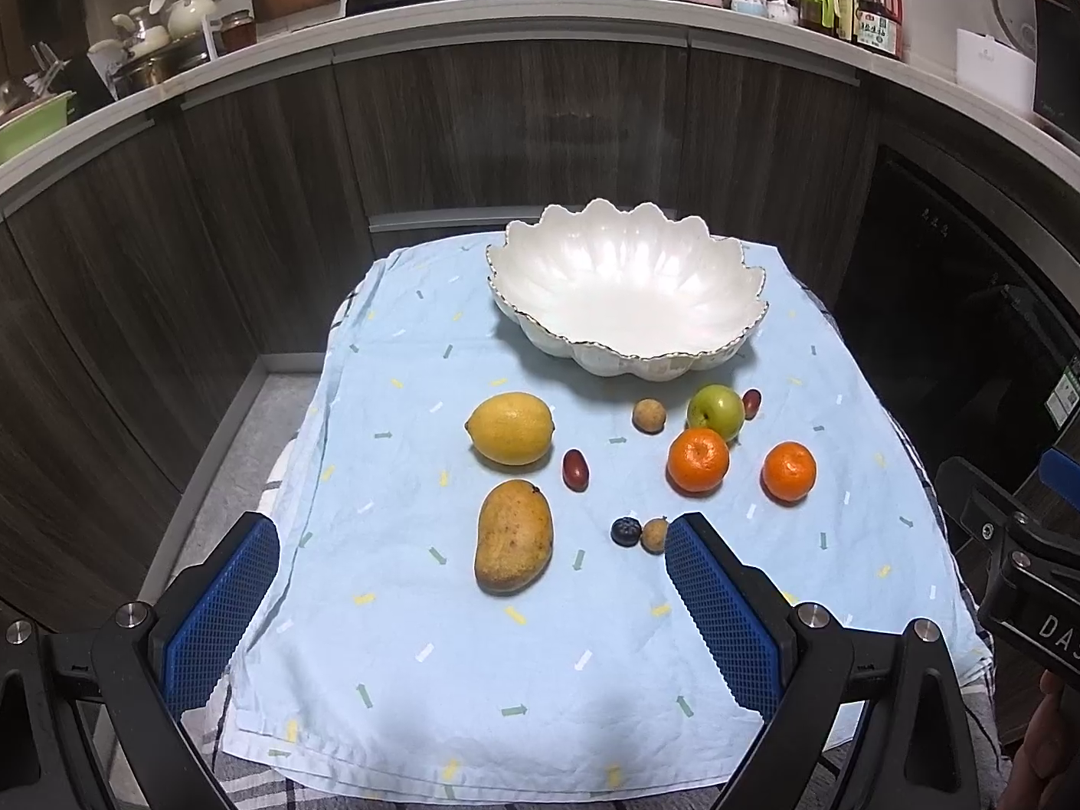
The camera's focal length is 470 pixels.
How wide does the hand have to open to take the lemon seen at column 508, row 427?
Options: 0.088 m | 0.059 m | 0.040 m | 0.027 m
Answer: 0.059 m
need distance the lemon seen at column 508, row 427 to the green apple seen at column 717, row 405
Options: 0.109 m | 0.073 m | 0.240 m | 0.161 m
Answer: 0.161 m
Of the green apple and the light blue cloth, which lies nearer to the camera?
Options: the light blue cloth | the green apple
Answer: the light blue cloth
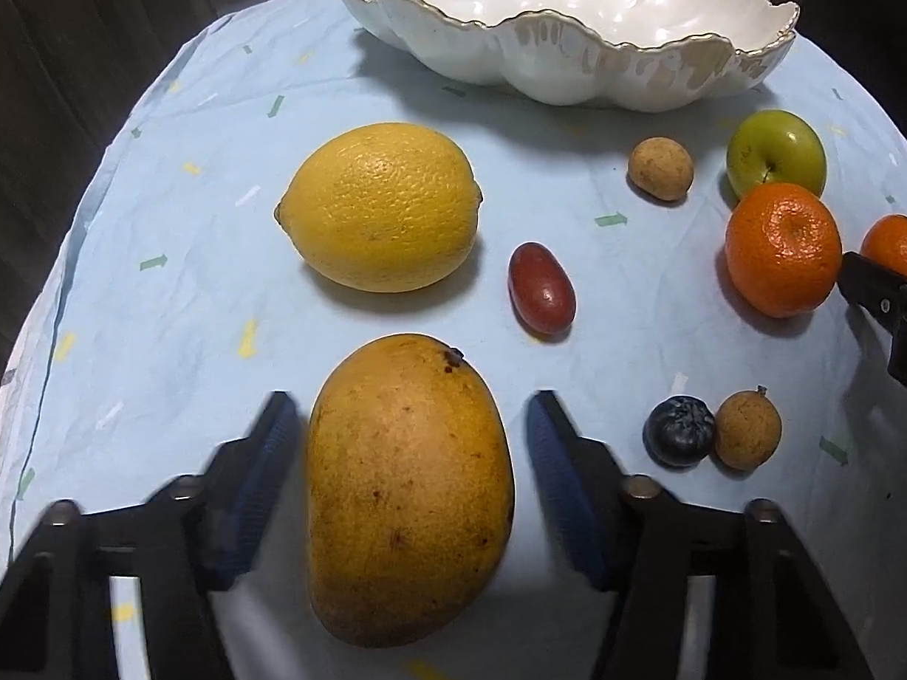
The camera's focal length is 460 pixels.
need distance the lemon seen at column 381, row 210 to the green apple seen at column 775, row 146
Options: 0.153 m | 0.074 m | 0.106 m | 0.052 m
Answer: 0.153 m
Of the lemon seen at column 381, row 210 and the light blue cloth, which lies nearer to the camera?
Options: the light blue cloth | the lemon
Answer: the lemon
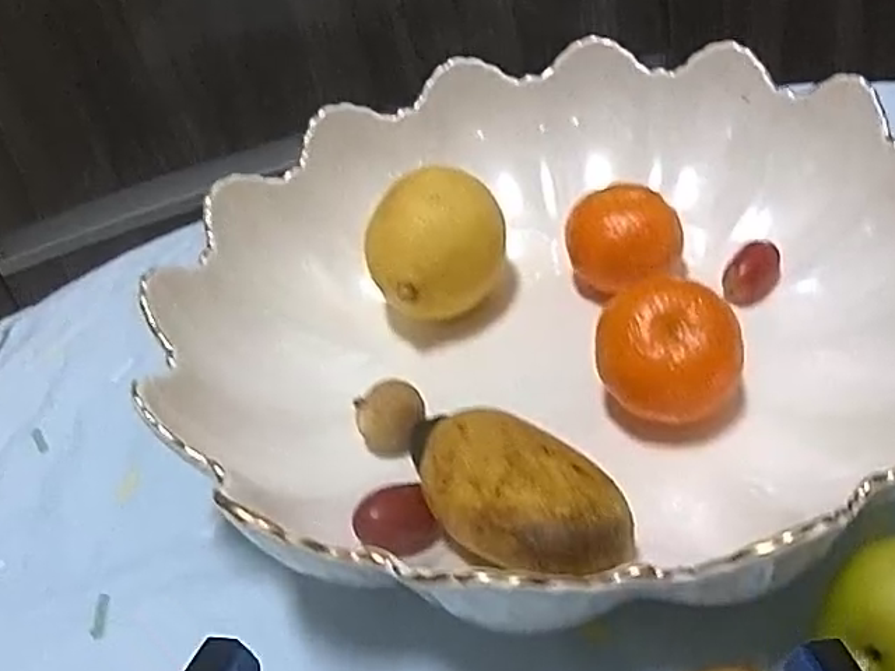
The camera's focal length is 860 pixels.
need distance the white scalloped bowl seen at column 862, row 387 to the lemon seen at column 434, row 242
Options: 0.055 m | 0.155 m | 0.092 m
Answer: 0.155 m
